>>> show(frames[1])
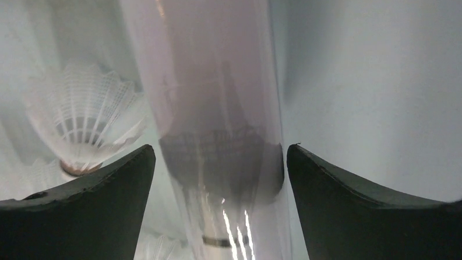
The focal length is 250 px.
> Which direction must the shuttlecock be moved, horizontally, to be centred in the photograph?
right
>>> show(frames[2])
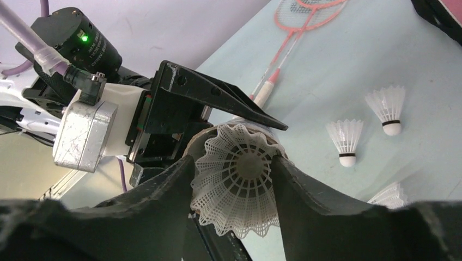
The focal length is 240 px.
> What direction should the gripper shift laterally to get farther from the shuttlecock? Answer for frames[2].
left
